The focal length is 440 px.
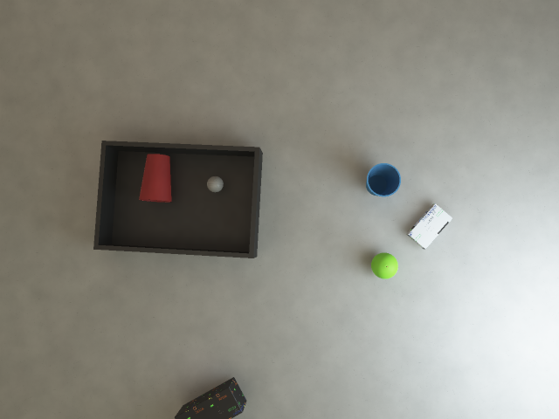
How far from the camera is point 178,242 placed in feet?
3.65

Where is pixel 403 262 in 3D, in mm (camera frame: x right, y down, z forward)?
(300, 128, 1080)

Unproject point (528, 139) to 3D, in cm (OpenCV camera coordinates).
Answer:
(60.6, -17.1, 108.0)

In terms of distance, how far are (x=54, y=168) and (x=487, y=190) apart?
3.567 ft

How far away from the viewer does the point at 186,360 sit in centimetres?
109.6

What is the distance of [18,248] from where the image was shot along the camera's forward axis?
1137 mm

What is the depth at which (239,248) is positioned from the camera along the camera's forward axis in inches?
43.38

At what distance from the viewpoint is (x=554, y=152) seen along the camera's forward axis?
1.07m

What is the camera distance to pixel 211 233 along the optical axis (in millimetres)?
1108

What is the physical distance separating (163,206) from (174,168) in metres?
0.10

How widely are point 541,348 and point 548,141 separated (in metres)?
0.49

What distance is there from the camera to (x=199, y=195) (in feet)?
3.66

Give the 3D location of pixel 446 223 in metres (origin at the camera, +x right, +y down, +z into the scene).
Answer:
(0.398, 0.034, 1.058)

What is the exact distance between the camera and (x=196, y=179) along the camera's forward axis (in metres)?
1.12

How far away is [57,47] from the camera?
116.3cm

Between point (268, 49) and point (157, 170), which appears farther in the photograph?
point (268, 49)

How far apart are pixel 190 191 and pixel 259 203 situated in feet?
0.58

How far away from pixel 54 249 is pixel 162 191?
0.34 meters

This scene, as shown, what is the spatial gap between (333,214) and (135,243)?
0.50 m
